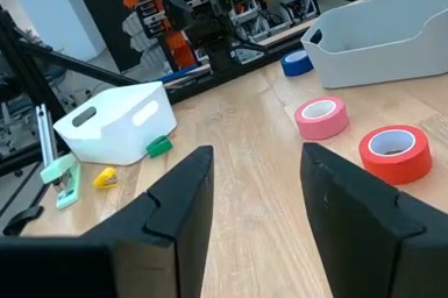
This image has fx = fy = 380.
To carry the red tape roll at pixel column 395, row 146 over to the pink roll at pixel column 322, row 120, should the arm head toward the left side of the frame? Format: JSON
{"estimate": "yes"}

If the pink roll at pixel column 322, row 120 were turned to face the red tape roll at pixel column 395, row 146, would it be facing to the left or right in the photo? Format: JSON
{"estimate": "right"}

